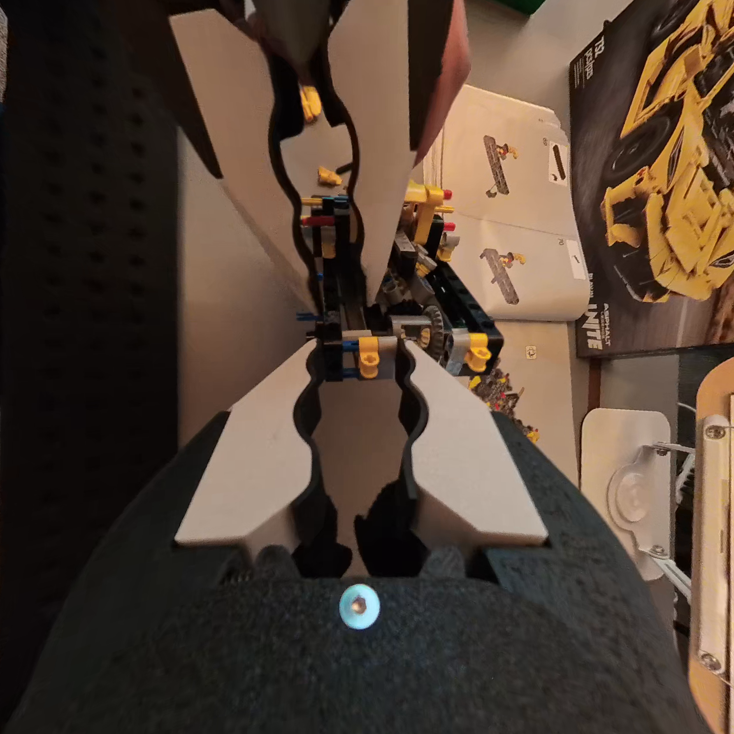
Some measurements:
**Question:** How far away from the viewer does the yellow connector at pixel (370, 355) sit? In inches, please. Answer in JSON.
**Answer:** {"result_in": 5.3}

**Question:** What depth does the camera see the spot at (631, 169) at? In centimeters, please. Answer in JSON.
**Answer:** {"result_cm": 37.1}

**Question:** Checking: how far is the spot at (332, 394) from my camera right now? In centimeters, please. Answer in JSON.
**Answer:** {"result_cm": 31.8}

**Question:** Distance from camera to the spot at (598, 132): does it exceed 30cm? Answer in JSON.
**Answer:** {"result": true}

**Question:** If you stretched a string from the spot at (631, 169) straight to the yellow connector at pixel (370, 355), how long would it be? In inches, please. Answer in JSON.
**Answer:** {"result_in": 16.7}

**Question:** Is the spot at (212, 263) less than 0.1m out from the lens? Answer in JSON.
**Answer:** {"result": false}

